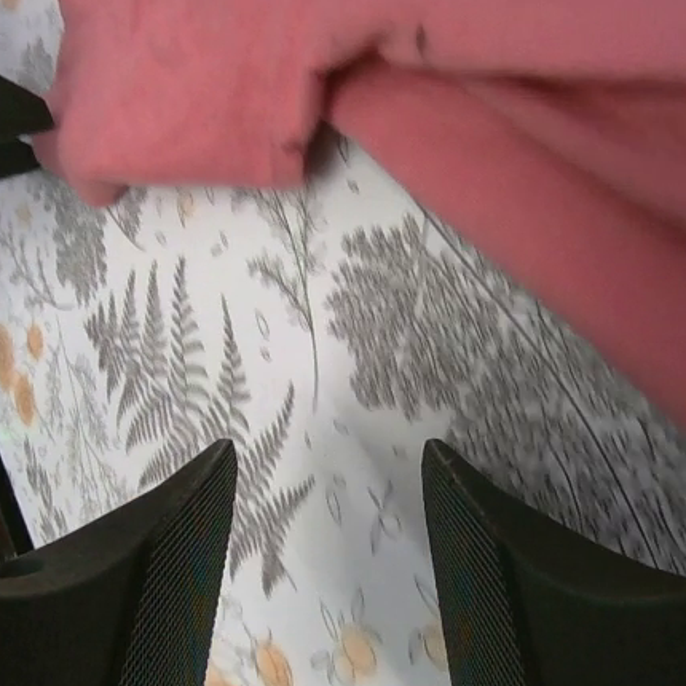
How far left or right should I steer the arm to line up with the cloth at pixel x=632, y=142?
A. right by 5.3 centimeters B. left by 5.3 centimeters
A
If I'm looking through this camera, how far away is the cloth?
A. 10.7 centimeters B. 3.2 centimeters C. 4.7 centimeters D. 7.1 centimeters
A
